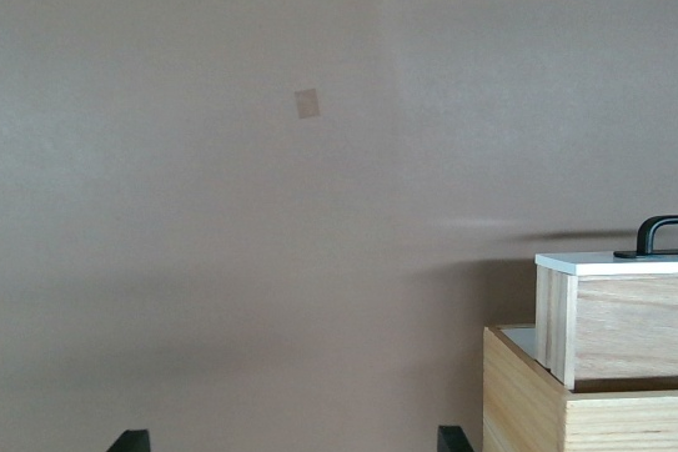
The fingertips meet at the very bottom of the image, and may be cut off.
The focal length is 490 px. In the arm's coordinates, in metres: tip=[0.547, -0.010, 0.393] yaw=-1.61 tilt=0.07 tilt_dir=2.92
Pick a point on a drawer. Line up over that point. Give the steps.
Drawer: at (648, 322)
Where the gripper would land: (322, 253)
Error right in the image ≈ 0.280 m
Error up in the image ≈ -0.040 m
Image right, in the arm's axes = (cos(yaw), sin(yaw)) = (cos(-1.61), sin(-1.61)) = (-0.039, -0.999)
Image up, in the arm's axes = (-sin(yaw), cos(yaw)) = (0.999, -0.039)
Move = error right · image right + error up · image up = 0.280 · (-0.039, -0.999) + (-0.040) · (0.999, -0.039) = (-0.051, -0.278) m
Target = tip + move = (0.547, -0.010) + (-0.051, -0.278) = (0.496, -0.288) m
Distance to move = √((-0.051)² + (-0.278)²) = 0.283 m
Lined up to begin with (within 0.02 m)? 0.283 ≥ 0.02, so no
